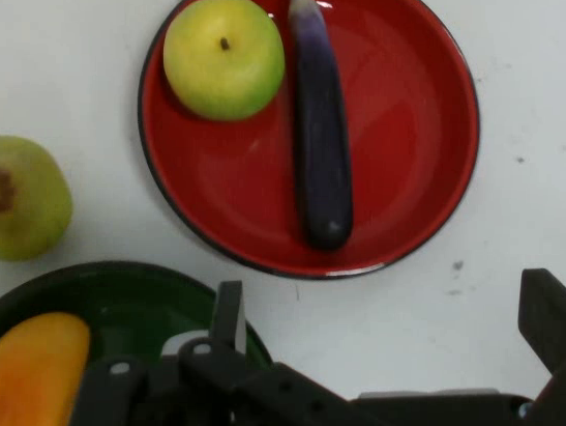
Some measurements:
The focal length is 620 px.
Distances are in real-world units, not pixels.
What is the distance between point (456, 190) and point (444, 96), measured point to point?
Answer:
81mm
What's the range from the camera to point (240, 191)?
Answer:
453mm
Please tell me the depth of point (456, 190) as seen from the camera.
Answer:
439mm
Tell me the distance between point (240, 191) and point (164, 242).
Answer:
66mm
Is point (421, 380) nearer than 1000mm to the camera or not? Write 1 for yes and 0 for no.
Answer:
1
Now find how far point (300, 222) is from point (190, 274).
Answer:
86mm
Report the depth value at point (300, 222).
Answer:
433mm
